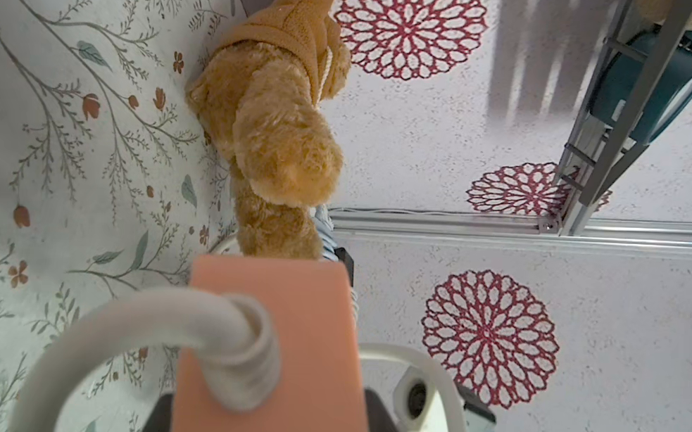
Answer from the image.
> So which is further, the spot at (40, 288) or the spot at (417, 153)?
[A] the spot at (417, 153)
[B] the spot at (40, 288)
A
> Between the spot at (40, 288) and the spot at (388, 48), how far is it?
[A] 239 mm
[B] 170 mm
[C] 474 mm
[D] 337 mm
C
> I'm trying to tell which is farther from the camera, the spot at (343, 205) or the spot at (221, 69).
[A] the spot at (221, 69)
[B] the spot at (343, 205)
B
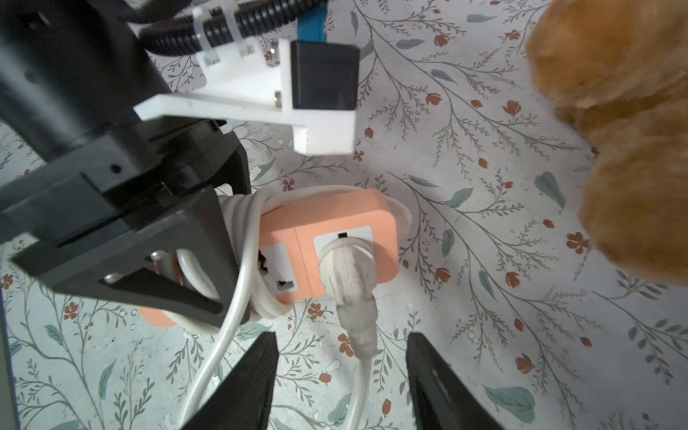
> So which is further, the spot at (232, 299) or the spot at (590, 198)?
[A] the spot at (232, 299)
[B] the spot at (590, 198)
B
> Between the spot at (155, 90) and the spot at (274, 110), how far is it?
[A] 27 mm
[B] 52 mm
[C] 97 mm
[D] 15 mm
B
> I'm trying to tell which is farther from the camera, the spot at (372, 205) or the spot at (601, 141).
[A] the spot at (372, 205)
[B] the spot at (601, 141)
B
